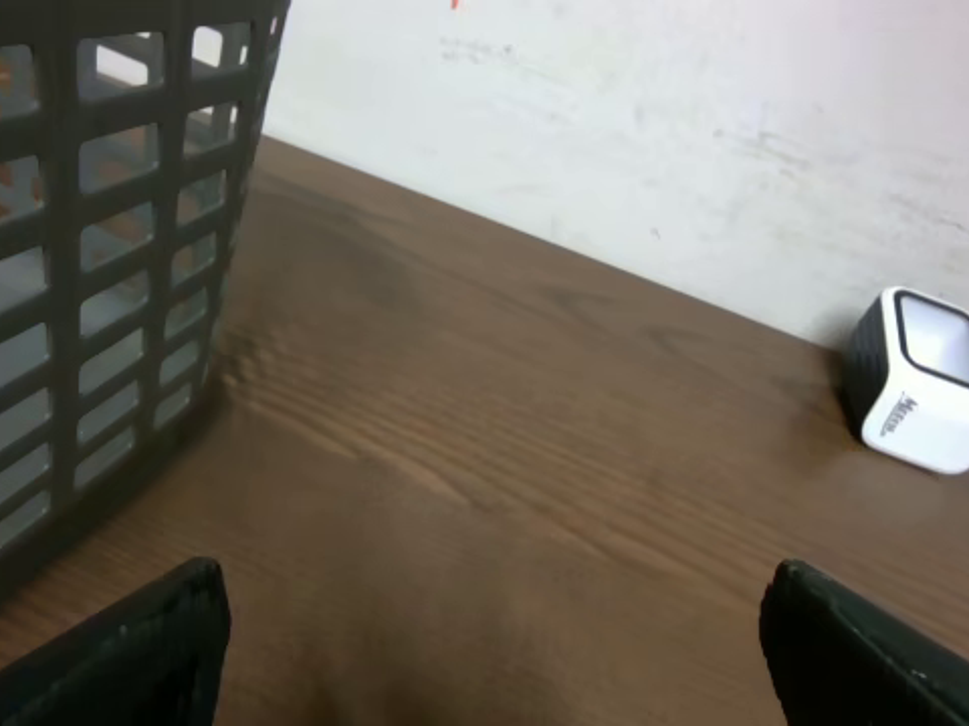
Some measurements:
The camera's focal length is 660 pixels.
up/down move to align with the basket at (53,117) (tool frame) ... up by 5.9 centimetres
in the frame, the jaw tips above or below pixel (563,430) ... below
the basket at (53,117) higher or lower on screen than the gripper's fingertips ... higher
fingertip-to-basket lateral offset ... left by 9.1 centimetres
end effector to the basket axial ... 7.4 centimetres
